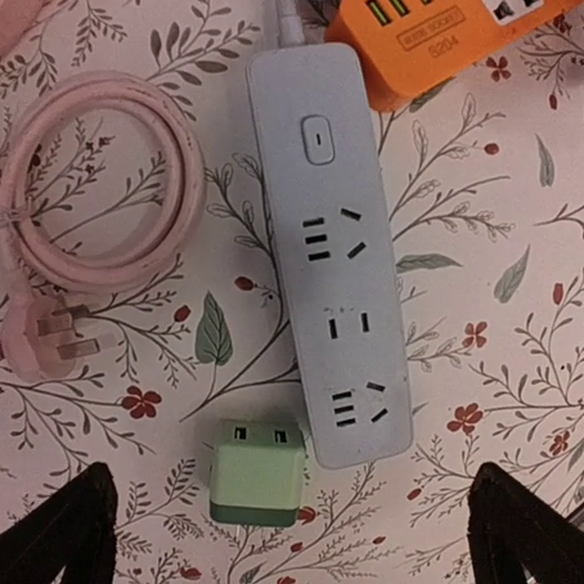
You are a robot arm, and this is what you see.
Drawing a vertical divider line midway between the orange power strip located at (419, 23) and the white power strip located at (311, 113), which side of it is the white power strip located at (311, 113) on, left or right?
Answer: Left.
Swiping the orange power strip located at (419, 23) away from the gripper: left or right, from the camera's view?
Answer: Right.
